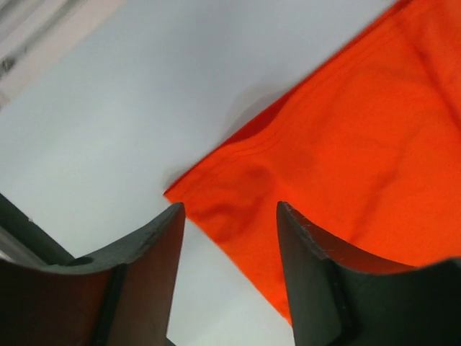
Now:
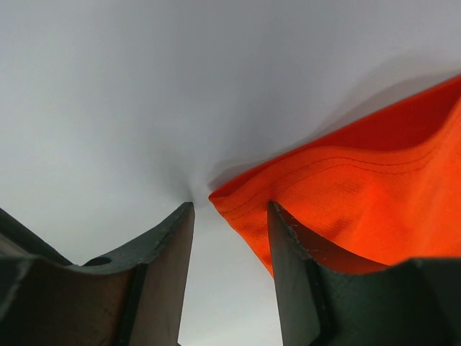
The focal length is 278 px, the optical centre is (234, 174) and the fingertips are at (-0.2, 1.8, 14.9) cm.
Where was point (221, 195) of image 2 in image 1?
[171, 191]
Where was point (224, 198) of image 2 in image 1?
[173, 194]
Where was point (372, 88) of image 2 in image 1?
[241, 108]
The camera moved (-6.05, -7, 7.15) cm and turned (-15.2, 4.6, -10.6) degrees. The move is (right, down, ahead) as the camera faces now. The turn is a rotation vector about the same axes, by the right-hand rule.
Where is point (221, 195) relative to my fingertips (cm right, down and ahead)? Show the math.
Same point in image 1: (171, 191)
Lens distortion: small
Corrected for the turn = (171, 191) rotated by (15.2, -4.6, 10.6) degrees = (150, 102)
Parallax in y = 102 - 195 = -93 px
Pixels from centre = 102 - 174 = -72 px
Depth = (focal length × move down - pixels from centre × move ahead) / parallax = (278 × (-7) - (-72) × 7.15) / (-93) = (-1946 - (-514.8)) / (-93) = -1431.2 / (-93) = 15.4 cm
Right of the camera = (x - centre x) × depth / focal length = (221 - 234) × 15.4 / 278 = -0.7 cm
Down from the camera = (y - centre y) × depth / focal length = (195 - 174) × 15.4 / 278 = 1.2 cm
From the fingertips = (right, down, depth) - fingertips = (-0.7, 1.2, 15.4) - (-0.2, 1.8, 14.9) = (-0.5, -0.6, 0.5) cm
Would closing now pinch that exact spot? maybe
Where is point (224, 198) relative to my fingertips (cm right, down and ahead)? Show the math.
Same point in image 1: (173, 194)
Lens distortion: small
Corrected for the turn = (173, 194) rotated by (15.2, -4.6, 10.6) degrees = (152, 105)
Parallax in y = 105 - 198 = -93 px
Pixels from centre = 105 - 174 = -69 px
Depth = (focal length × move down - pixels from centre × move ahead) / parallax = (278 × (-7) - (-69) × 7.15) / (-93) = (-1946 - (-493.35)) / (-93) = -1452.65 / (-93) = 15.6 cm
Right of the camera = (x - centre x) × depth / focal length = (224 - 234) × 15.6 / 278 = -0.6 cm
Down from the camera = (y - centre y) × depth / focal length = (198 - 174) × 15.6 / 278 = 1.3 cm
From the fingertips = (right, down, depth) - fingertips = (-0.6, 1.3, 15.6) - (-0.2, 1.8, 14.9) = (-0.4, -0.5, 0.7) cm
Would closing now pinch that exact spot? maybe
